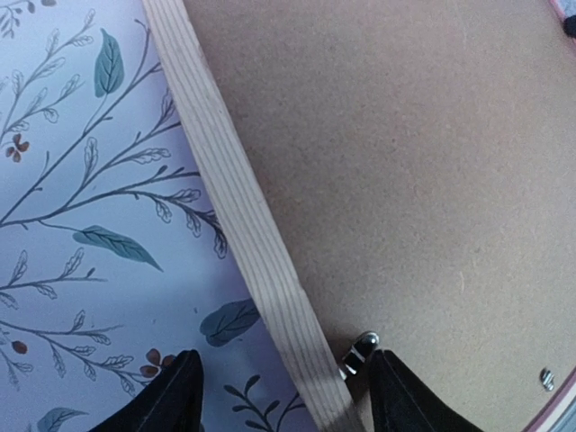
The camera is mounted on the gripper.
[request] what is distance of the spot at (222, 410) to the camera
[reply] about 4 in
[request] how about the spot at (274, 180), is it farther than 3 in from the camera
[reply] yes
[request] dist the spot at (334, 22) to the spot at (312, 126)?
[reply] about 2 in
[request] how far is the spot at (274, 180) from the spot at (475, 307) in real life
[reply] about 4 in
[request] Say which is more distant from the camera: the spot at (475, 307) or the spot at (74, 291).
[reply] the spot at (475, 307)
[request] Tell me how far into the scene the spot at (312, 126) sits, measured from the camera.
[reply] about 4 in
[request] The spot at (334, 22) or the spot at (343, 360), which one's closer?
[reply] the spot at (343, 360)
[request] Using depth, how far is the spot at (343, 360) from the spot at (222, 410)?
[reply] about 2 in
